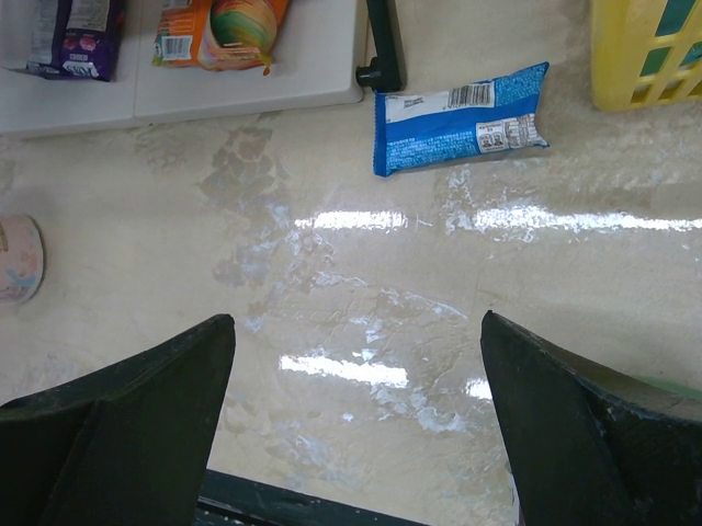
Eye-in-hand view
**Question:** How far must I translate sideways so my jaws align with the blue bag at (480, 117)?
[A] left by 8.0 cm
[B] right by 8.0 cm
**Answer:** [B] right by 8.0 cm

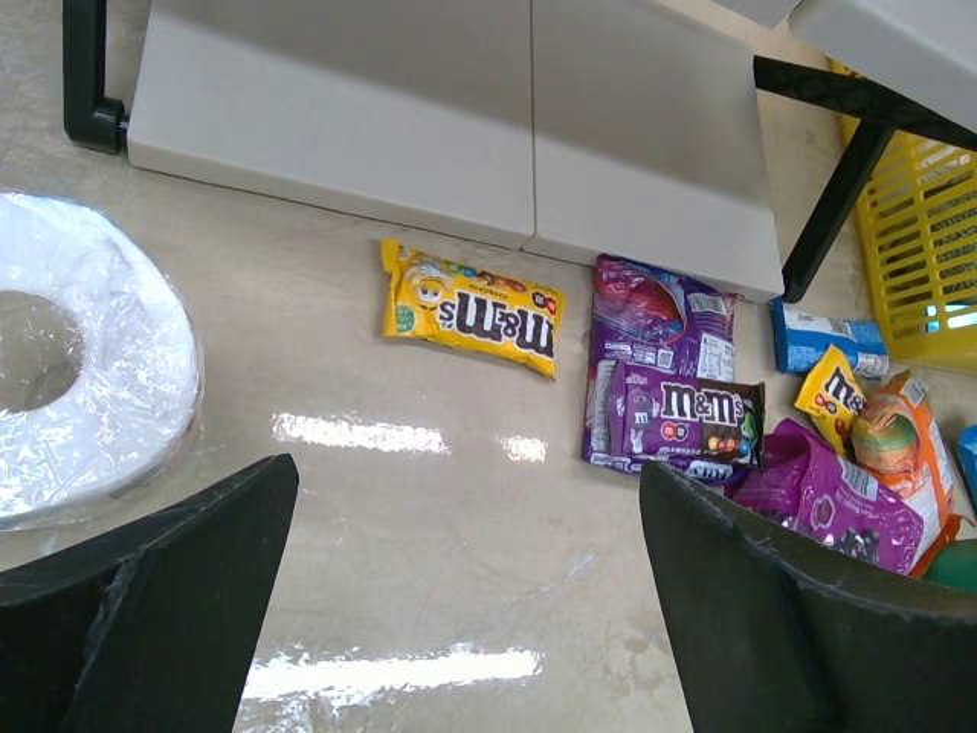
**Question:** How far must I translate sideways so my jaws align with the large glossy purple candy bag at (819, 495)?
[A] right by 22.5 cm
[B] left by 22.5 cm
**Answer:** [A] right by 22.5 cm

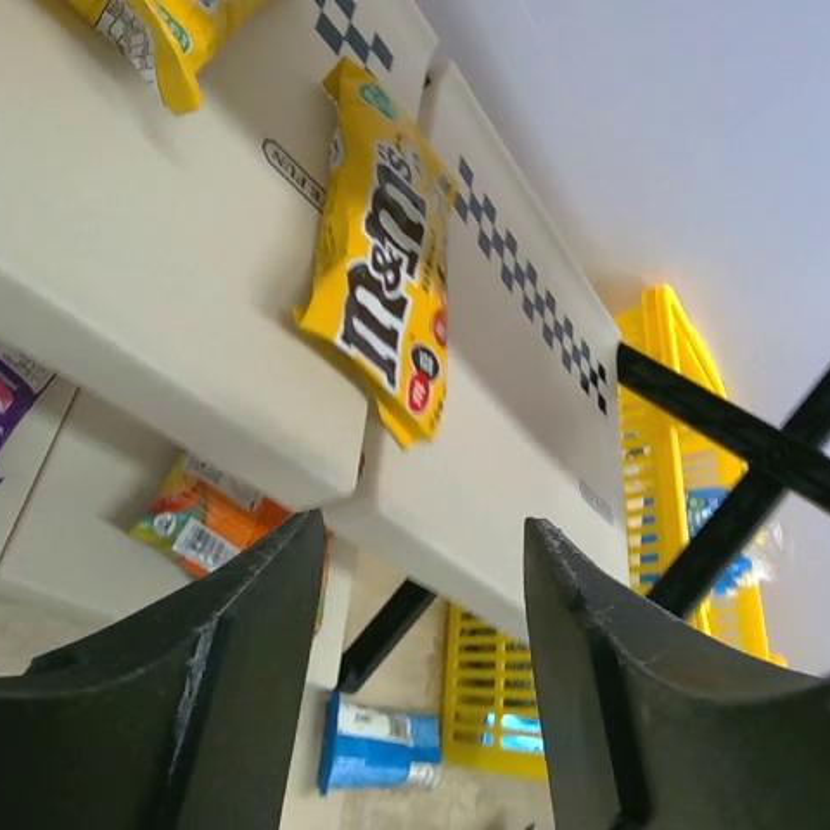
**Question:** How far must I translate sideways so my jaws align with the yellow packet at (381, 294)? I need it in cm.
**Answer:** Left by 1.4 cm.

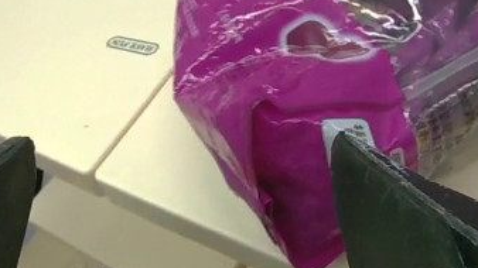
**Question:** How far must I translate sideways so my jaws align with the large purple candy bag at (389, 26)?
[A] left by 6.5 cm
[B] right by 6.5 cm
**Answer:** [B] right by 6.5 cm

